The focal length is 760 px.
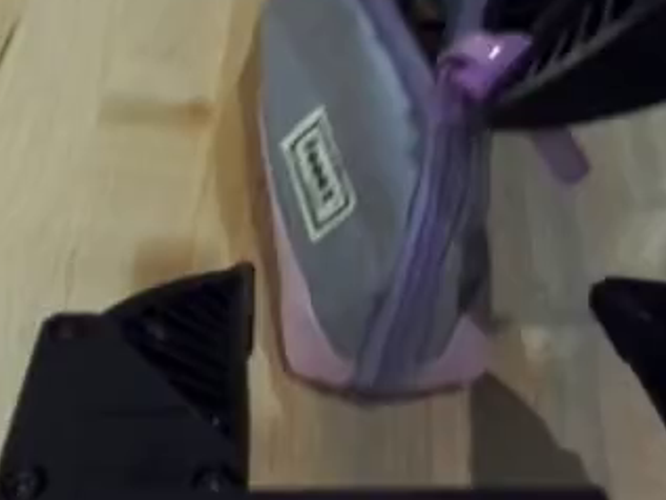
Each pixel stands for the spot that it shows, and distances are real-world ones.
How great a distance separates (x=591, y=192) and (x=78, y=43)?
0.23m

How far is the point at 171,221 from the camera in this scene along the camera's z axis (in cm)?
28.6

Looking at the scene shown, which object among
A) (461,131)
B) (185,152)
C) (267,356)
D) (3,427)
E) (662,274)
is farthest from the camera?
(662,274)

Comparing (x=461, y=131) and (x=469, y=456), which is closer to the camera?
(x=461, y=131)

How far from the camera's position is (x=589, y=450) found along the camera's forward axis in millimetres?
285

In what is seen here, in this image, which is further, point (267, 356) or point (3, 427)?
point (267, 356)

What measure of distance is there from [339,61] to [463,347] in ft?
0.34

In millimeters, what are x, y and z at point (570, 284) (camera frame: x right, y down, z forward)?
(94, 14, 317)

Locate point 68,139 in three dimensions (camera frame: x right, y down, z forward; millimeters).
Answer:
(-104, -43, 292)

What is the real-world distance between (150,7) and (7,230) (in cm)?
12.5

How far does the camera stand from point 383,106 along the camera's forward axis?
8.96 inches

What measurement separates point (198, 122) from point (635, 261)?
7.47 inches

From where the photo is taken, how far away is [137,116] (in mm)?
304

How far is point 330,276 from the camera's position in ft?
0.81

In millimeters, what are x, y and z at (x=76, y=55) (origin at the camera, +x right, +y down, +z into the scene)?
(-108, -82, 311)

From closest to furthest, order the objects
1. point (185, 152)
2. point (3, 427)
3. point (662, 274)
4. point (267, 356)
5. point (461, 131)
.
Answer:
point (461, 131) → point (3, 427) → point (267, 356) → point (185, 152) → point (662, 274)

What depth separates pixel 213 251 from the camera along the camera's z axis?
285 mm

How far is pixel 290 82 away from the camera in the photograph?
0.26 m

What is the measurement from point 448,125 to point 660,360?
8.1cm

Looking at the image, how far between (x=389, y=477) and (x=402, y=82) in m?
0.13

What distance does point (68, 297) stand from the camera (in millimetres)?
263

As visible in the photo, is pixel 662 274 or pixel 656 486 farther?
pixel 662 274

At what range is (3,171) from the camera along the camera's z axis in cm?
27.9
